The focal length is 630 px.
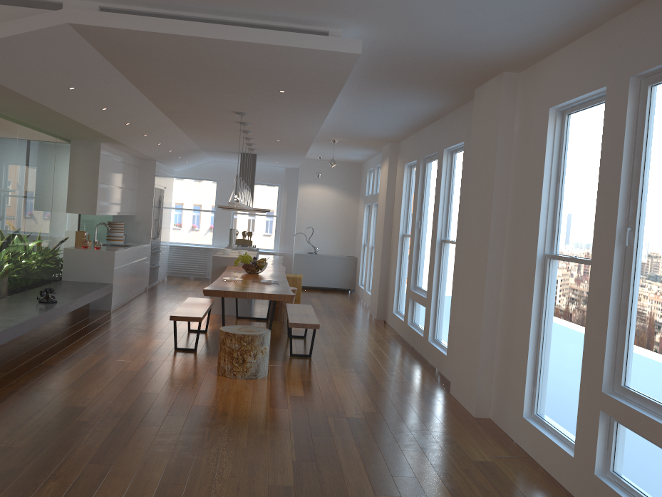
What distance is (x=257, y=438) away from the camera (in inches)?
164

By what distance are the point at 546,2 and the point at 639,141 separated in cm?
89

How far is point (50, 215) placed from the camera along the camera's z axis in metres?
7.98

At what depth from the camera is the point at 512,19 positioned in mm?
3657

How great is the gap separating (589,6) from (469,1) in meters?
0.63

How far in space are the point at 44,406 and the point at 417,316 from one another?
4.62 m

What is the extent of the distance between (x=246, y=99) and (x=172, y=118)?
6.37 ft

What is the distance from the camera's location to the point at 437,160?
7148mm

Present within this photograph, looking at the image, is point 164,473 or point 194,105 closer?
point 164,473

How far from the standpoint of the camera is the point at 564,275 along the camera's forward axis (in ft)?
13.3

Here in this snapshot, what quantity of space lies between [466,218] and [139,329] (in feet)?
13.6

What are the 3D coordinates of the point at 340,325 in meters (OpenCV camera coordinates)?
(0.13, 1.08, 8.88)

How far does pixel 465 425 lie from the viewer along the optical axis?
15.6 feet

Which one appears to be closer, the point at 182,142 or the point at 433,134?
the point at 433,134

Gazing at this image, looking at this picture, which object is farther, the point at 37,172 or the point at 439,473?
the point at 37,172

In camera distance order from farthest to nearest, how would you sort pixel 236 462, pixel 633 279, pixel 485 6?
pixel 236 462, pixel 485 6, pixel 633 279

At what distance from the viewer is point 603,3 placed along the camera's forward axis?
10.8 ft

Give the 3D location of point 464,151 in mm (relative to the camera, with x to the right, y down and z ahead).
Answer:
(1307, -946, 6135)

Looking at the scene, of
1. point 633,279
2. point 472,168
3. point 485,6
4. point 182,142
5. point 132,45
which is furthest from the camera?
point 182,142

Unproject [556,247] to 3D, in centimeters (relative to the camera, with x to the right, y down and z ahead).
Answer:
(153, -1, 428)

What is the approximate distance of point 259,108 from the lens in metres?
6.37

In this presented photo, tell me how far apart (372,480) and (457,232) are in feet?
10.4

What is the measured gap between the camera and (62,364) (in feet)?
18.6
